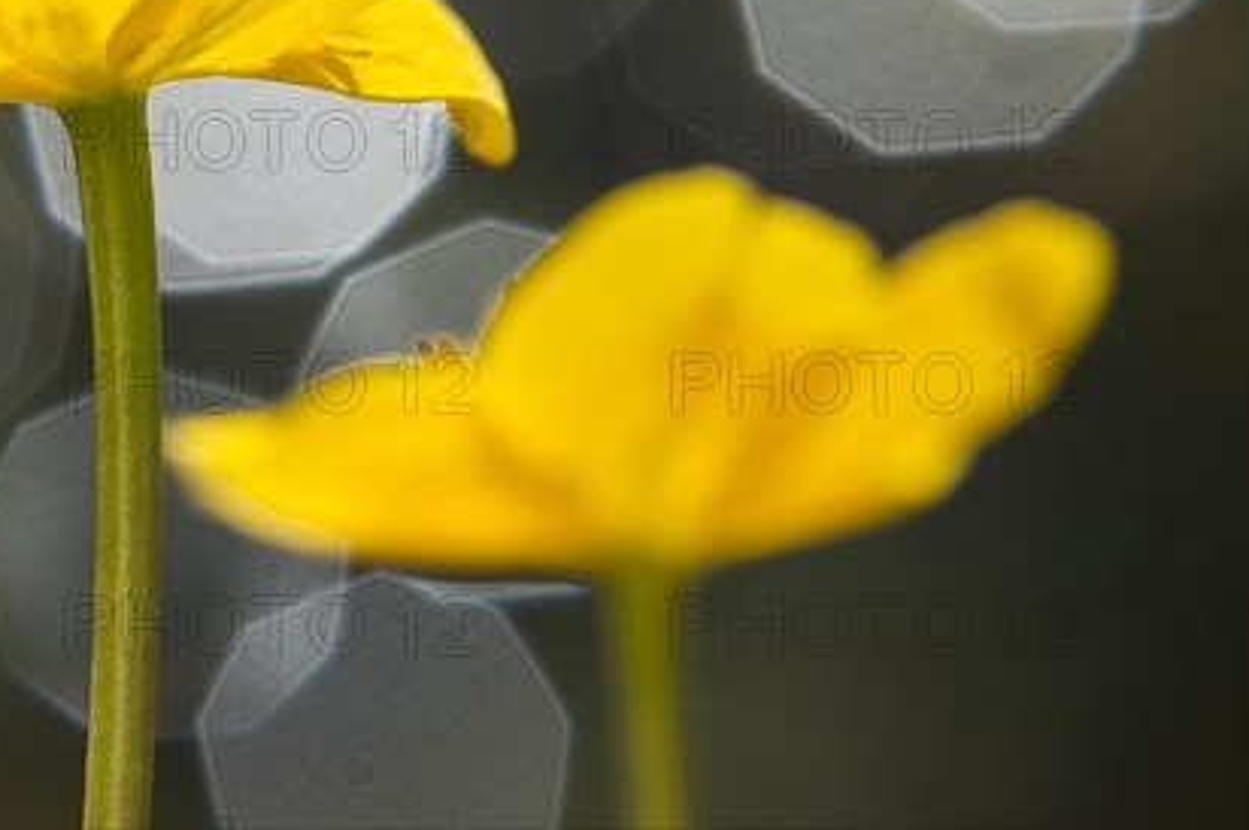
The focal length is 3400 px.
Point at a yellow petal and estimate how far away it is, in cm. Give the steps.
Location: (917, 386)
Opposite edges: (704, 561), (1098, 228)
Size in pixels = sqrt((1098 - 704)^2 + (561 - 228)^2) = 516 px
True size: about 2.2 cm
Depth = focal length * true size / size in pixels = 3400 * 2.2 / 516 = 14.5 cm
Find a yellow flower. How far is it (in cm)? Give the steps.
Location: (677, 389)
Opposite edges: (204, 498), (1105, 289)
Size in pixels = sqrt((1105 - 204)^2 + (498 - 289)^2) = 925 px
True size: about 3.9 cm
Depth = focal length * true size / size in pixels = 3400 * 3.9 / 925 = 14.3 cm
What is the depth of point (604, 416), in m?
0.141
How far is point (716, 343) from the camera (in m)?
0.144
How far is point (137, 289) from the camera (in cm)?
21.1
